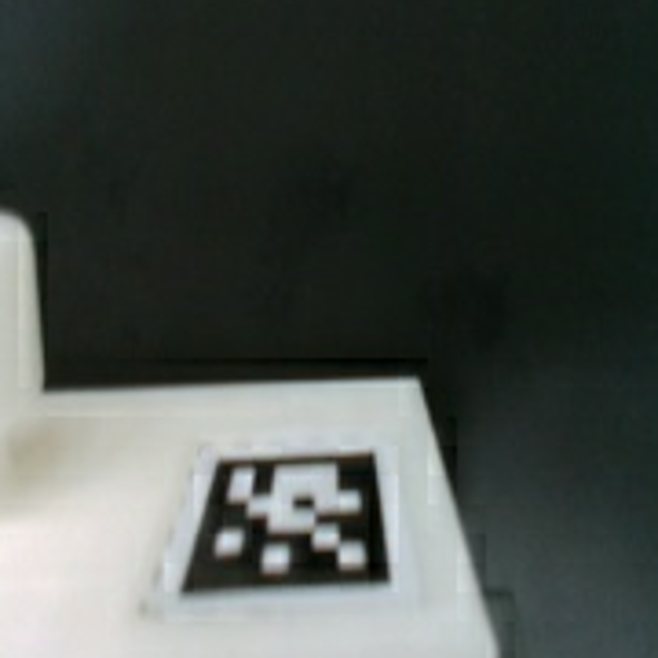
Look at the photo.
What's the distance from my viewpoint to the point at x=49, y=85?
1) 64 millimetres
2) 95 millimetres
2
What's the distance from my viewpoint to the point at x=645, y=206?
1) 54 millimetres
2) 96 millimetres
2
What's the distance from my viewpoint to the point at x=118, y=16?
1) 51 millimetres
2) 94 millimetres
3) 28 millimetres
2
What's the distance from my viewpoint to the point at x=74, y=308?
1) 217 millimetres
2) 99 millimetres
2
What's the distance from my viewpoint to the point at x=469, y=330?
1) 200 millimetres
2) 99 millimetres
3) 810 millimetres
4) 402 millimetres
2
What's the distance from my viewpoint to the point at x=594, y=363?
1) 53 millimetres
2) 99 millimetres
2
